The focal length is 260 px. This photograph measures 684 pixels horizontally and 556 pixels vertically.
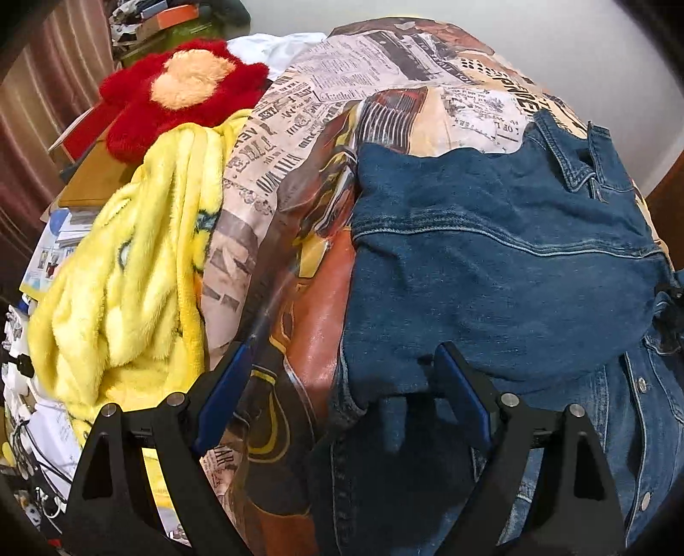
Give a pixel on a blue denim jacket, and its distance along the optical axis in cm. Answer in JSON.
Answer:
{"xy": [492, 265], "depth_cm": 14.7}

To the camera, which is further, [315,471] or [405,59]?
[405,59]

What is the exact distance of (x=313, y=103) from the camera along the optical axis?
26.2 centimetres

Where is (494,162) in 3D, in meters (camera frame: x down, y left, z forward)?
(-0.112, -0.151, 0.212)

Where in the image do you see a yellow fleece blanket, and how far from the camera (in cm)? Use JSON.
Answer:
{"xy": [128, 274], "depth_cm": 12.3}

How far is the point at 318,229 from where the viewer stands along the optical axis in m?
0.209

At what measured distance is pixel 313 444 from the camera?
0.127 m

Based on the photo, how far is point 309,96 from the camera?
26.5cm

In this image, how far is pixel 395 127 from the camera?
0.239 m

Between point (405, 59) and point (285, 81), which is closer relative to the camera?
point (285, 81)

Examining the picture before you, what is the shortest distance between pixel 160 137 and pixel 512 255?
0.306 m

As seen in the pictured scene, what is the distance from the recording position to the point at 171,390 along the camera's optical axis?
143 mm

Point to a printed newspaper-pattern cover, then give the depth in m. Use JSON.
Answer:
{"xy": [325, 111], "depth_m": 0.253}

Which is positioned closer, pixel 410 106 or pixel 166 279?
pixel 166 279

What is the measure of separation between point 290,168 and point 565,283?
24.0cm

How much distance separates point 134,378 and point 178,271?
9.4 cm

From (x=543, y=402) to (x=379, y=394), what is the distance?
10.6 centimetres

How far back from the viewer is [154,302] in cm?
13.0

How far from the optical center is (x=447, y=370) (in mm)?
98

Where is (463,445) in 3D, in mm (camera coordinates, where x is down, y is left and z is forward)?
(86, -60, 102)

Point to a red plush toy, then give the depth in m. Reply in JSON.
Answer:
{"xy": [180, 90], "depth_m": 0.241}
